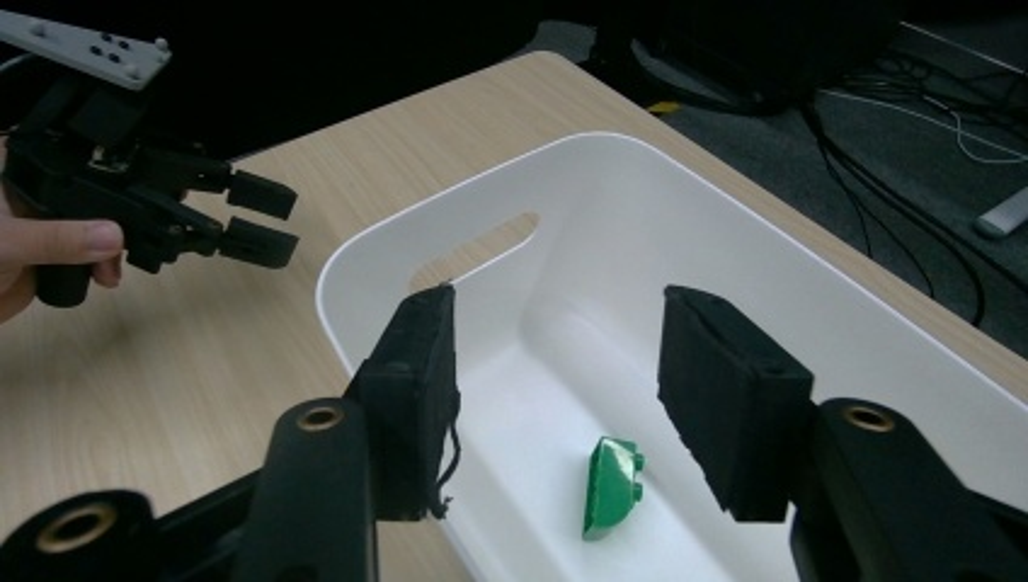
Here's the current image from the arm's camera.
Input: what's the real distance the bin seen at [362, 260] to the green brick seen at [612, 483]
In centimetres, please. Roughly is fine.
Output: 17 centimetres.
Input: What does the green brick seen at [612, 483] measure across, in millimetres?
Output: 28 millimetres.
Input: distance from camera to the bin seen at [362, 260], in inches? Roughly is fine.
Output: 9 inches.
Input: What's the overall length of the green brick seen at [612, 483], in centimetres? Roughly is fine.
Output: 5 centimetres.
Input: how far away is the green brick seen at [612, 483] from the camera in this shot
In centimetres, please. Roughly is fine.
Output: 28 centimetres.
